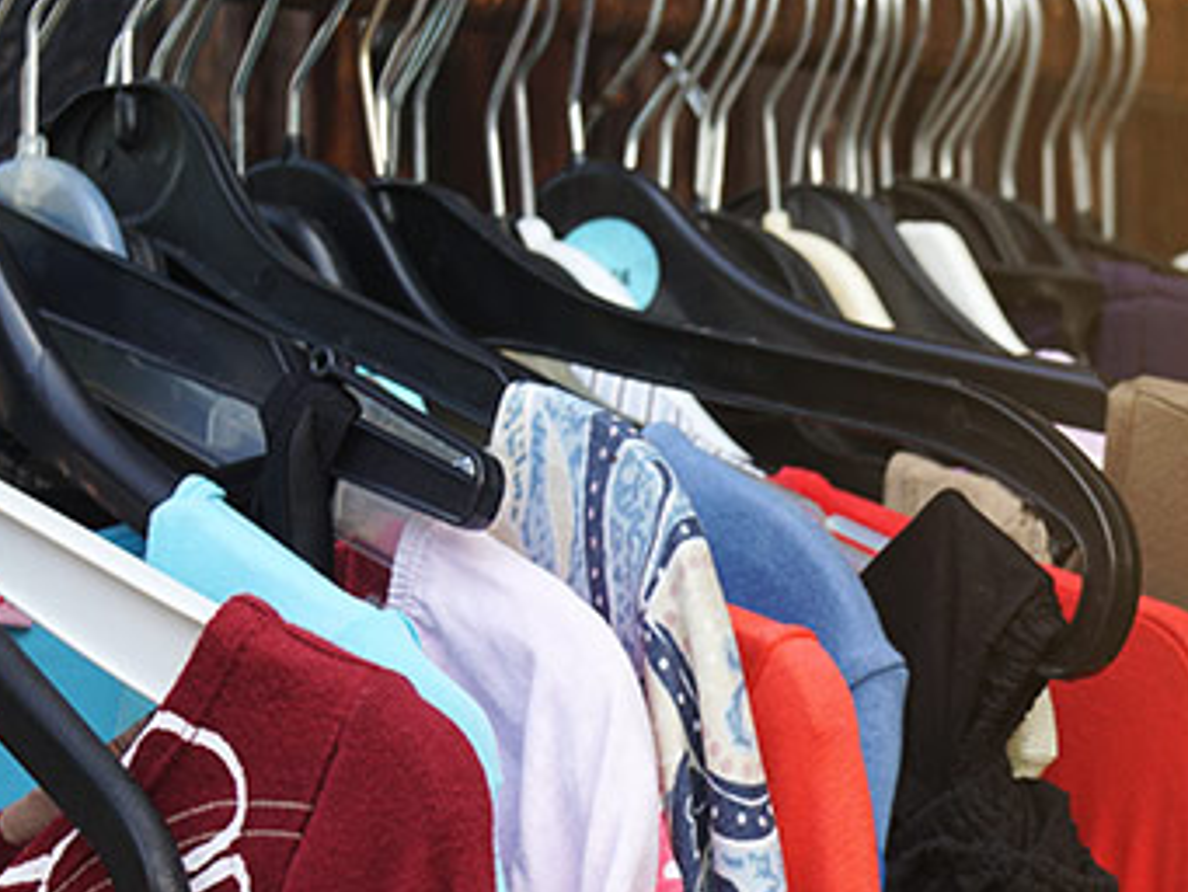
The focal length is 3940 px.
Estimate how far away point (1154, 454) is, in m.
1.39
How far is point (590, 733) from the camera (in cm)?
116.1
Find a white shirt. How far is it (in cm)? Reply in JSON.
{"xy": [559, 848], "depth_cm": 116.0}
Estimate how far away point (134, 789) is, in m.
1.10
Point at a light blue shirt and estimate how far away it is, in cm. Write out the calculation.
Position in the image: (799, 594)
Endpoints: (670, 426), (897, 799)
Size in the image = sqrt((897 - 670)^2 + (799 - 426)^2) = 437 px
True size ≈ 14.0 cm
Depth = focal length * true size / size in the image = 3940 * 14.0 / 437 = 126.2 cm
